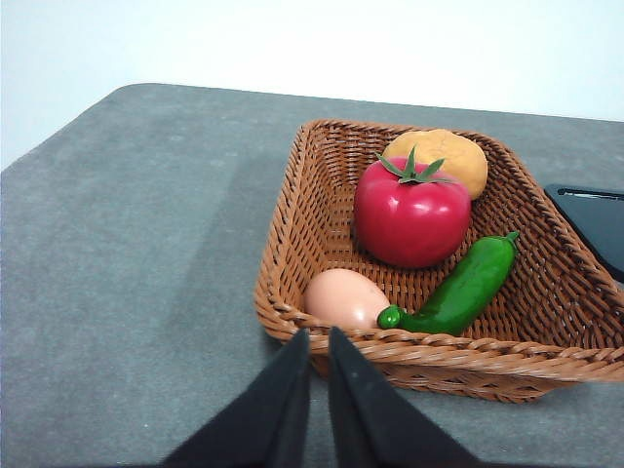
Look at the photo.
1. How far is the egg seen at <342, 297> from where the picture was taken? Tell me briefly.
Maybe 242 millimetres.
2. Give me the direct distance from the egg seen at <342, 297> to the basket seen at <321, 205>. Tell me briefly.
The distance is about 138 millimetres.
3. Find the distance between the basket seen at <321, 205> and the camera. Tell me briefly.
Estimated at 366 millimetres.
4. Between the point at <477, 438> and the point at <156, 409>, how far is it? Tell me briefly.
My estimate is 167 millimetres.
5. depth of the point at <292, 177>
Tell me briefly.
Its depth is about 328 millimetres.
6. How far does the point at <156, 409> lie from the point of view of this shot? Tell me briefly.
Somewhere near 229 millimetres.
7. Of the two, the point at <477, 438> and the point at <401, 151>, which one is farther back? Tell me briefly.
The more distant is the point at <401, 151>.
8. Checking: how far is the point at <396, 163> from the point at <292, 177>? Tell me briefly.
93 millimetres
